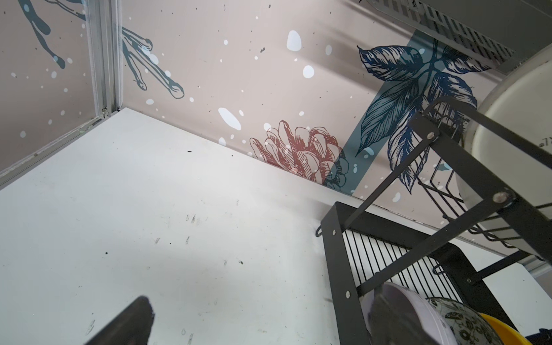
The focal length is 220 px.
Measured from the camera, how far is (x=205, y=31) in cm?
43.2

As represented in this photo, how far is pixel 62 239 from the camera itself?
0.246 meters

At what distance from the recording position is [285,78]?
47.8 cm

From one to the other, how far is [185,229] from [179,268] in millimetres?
59

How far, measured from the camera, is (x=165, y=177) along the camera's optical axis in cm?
37.8

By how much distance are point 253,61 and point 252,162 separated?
20.0 centimetres

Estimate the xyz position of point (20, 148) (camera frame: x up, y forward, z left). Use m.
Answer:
(0.037, 0.335, 0.420)

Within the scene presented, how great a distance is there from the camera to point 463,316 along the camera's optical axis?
0.977ft

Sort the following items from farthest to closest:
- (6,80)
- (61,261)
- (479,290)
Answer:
(479,290)
(6,80)
(61,261)

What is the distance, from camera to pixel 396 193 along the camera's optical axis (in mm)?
620

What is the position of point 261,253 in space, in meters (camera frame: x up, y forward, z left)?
(-0.119, 0.349, 0.024)

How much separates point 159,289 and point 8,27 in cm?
38.0

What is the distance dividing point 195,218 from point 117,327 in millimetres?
287

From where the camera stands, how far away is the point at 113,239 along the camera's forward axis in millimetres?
271

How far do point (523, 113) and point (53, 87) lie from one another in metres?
0.643

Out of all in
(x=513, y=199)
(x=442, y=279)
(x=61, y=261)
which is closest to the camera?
(x=513, y=199)

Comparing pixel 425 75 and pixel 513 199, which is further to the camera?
pixel 425 75

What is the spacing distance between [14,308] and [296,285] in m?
0.316

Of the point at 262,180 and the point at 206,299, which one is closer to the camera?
the point at 206,299

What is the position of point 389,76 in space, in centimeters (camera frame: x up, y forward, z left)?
(18.0, 47.4, -22.7)

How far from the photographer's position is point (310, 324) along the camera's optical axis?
300 mm

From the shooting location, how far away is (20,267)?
0.213 m

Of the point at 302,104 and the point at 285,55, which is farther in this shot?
the point at 302,104
